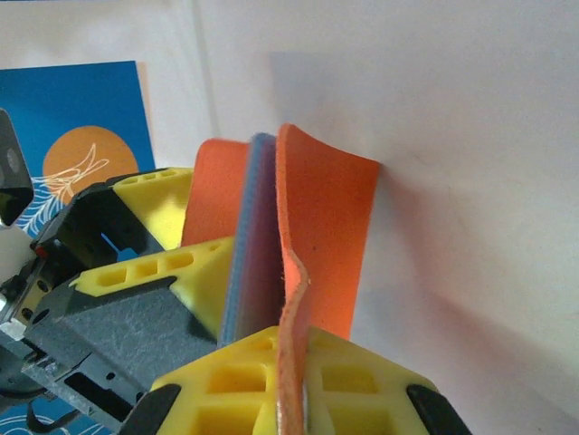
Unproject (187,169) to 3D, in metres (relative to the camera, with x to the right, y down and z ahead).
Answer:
(-0.066, -0.031, 0.233)

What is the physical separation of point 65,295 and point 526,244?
0.136 m

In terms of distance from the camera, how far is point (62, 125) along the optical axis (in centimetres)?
62.4

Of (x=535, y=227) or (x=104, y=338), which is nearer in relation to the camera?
(x=535, y=227)

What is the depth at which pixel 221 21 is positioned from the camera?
438 millimetres

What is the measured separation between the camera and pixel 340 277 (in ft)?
0.439

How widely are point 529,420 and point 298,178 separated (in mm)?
88

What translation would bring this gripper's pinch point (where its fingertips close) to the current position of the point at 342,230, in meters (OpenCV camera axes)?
(0.019, -0.029, 0.036)

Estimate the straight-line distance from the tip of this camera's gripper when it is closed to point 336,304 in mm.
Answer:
43

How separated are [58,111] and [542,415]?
74.8 cm

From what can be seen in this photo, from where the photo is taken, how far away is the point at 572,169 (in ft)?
0.226

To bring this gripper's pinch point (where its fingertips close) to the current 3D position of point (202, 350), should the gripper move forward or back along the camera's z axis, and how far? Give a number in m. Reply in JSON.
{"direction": "forward", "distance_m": 0.034}

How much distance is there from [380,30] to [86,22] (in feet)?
2.274

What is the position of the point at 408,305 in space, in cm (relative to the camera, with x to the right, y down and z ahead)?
(4.6, 3.4, 13.6)

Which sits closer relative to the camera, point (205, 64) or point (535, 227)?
point (535, 227)

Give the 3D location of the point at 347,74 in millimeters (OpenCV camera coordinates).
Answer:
(25, -61, 150)

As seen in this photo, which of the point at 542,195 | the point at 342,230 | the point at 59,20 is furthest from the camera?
the point at 59,20

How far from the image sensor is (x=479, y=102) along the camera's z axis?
0.287 feet

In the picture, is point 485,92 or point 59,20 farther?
point 59,20

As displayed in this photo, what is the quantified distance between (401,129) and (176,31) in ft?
2.227

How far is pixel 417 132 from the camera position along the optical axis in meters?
0.113

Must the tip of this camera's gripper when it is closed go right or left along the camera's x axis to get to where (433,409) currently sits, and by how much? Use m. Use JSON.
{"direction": "right", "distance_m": 0.022}

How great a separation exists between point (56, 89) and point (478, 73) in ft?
2.372

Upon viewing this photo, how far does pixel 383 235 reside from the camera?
0.146m

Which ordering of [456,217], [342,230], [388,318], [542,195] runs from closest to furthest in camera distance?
[542,195], [456,217], [342,230], [388,318]

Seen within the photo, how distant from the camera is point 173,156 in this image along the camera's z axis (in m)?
0.681

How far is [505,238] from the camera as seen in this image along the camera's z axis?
3.43 inches
